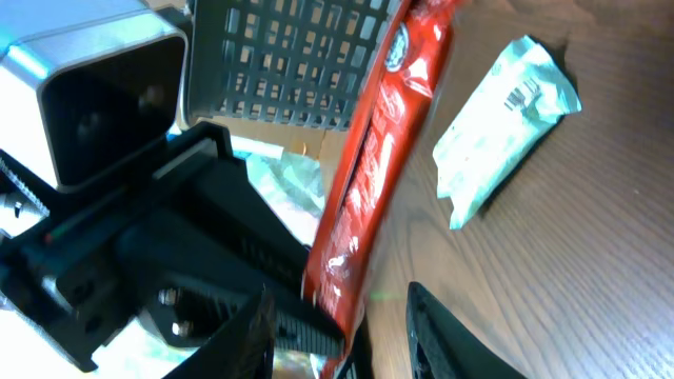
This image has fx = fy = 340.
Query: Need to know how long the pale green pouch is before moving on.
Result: 114 millimeters
